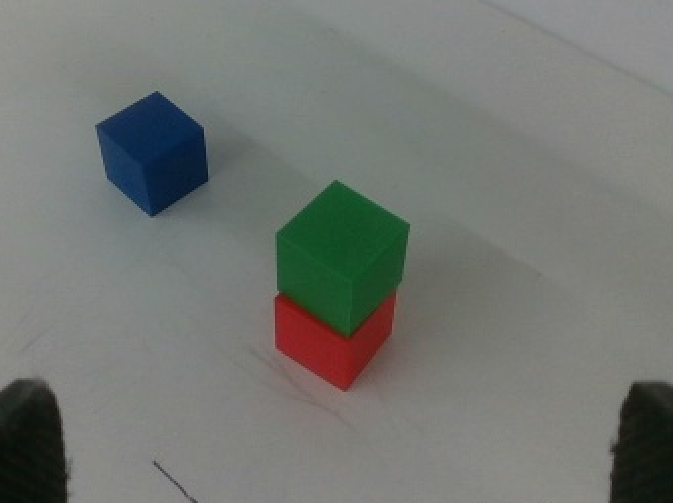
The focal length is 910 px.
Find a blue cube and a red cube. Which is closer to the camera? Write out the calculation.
Blue cube: at (148, 136), depth ~ 58.1 cm
Red cube: at (332, 352), depth ~ 49.7 cm
Depths: 49.7 < 58.1
Answer: red cube
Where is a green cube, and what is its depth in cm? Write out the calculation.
Location: (342, 241)
Endpoints: (303, 307), (377, 204)
Size in the image = sqrt((377 - 303)**2 + (307 - 204)**2) = 127 px
Real size ~ 6.7 cm
Distance = focal length * real size / size in the image = 910 * 6.7 / 127 = 48.0 cm
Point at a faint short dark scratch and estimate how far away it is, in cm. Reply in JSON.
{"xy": [154, 459], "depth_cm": 49.5}
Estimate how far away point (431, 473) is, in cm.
48.9
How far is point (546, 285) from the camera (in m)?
0.57
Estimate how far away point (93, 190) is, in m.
0.62
